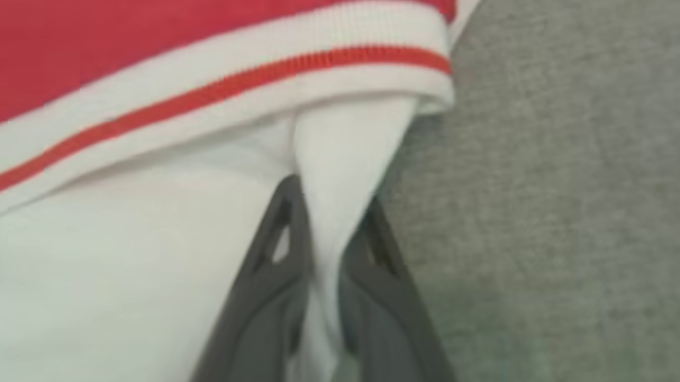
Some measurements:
Q1. Camera distance of pixel (612, 61) in millimetres? Number only.
A1. 101

Q2. Checking: how far is pixel (254, 161) from my camera right now in millimetres? Number only.
A2. 109

Q3. How far is pixel (94, 309) located from pixel (254, 161) in millimetres? Number only.
A3. 43

Q4. How far back from the lens is pixel (677, 228) in millimetres? Number only.
A4. 94

Q5. Is pixel (460, 301) in excess of 200mm from the lens? (Y/N)
A5. N

